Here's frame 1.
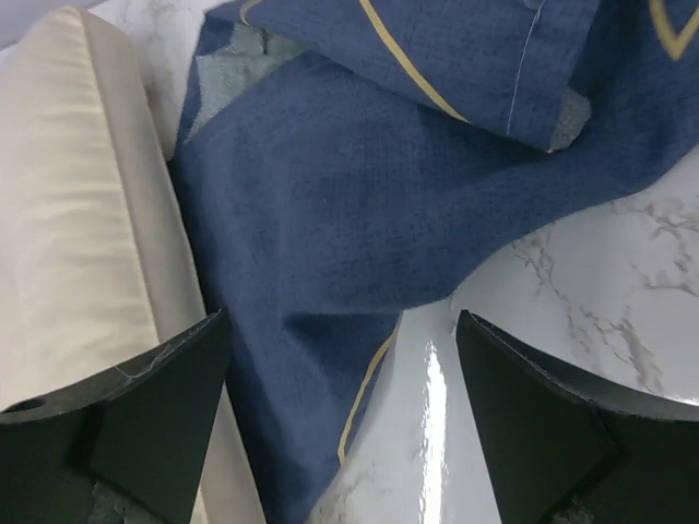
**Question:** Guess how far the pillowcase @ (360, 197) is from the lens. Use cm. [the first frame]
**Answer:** 19.5 cm

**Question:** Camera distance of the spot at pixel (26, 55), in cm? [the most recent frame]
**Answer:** 28.6 cm

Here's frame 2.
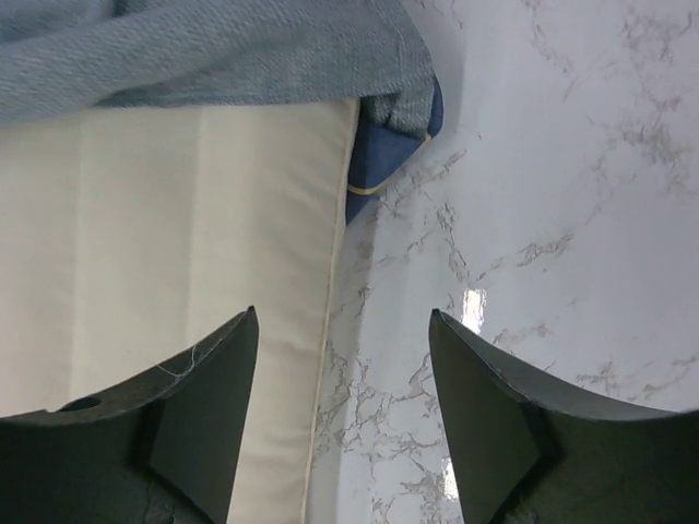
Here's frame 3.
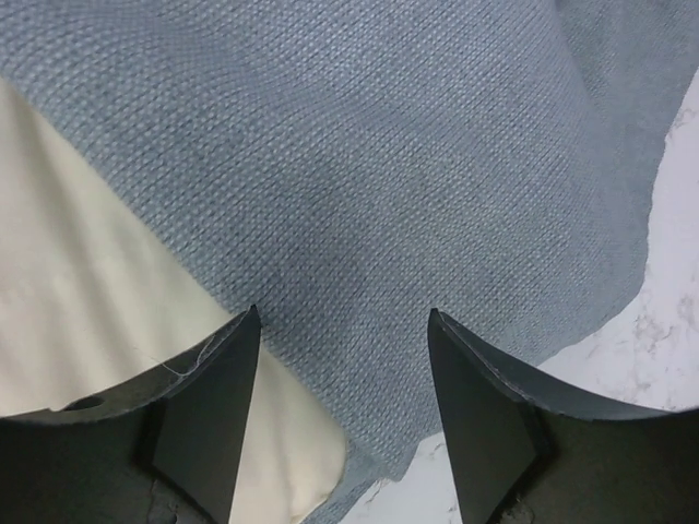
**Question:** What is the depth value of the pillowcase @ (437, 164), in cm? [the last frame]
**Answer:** 18.9 cm

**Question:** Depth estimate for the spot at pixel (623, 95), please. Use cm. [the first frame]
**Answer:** 17.6 cm

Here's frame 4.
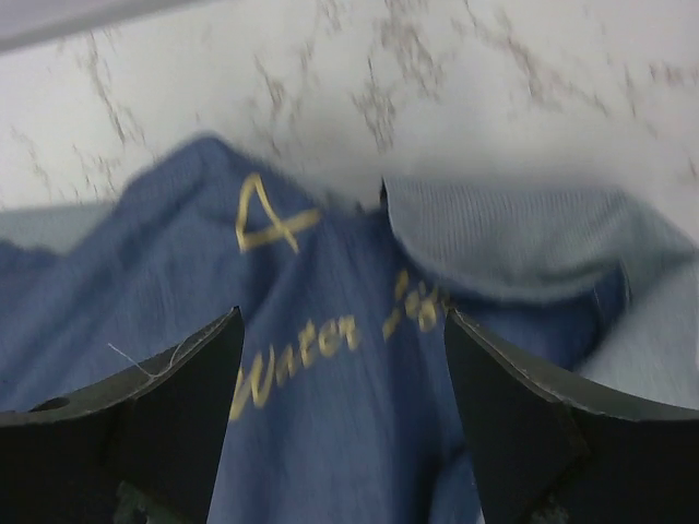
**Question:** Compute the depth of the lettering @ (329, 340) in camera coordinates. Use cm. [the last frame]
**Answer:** 21.8 cm

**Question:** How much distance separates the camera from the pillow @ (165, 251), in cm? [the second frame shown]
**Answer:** 24.1 cm

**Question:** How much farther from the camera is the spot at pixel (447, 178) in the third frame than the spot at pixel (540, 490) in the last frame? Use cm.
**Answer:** 11.4 cm

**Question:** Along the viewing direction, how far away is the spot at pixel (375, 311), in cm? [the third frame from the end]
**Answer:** 31.3 cm

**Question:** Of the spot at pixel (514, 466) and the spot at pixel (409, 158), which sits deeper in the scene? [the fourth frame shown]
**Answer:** the spot at pixel (409, 158)

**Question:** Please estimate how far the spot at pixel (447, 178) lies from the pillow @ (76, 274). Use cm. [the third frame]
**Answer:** 15.7 cm

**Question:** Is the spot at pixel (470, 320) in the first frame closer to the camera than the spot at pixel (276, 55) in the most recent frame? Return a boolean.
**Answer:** true

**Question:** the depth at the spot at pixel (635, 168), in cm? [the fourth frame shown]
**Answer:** 26.2 cm

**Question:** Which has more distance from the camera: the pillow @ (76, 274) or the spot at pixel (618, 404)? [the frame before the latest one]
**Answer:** the pillow @ (76, 274)

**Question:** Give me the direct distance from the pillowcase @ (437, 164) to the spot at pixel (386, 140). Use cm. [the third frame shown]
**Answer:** 2.7 cm

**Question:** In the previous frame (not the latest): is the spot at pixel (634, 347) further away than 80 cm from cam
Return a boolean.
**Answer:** false

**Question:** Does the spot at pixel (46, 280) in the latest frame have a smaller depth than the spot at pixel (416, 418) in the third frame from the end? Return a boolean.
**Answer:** true

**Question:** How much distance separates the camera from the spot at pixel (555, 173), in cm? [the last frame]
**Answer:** 27.4 cm

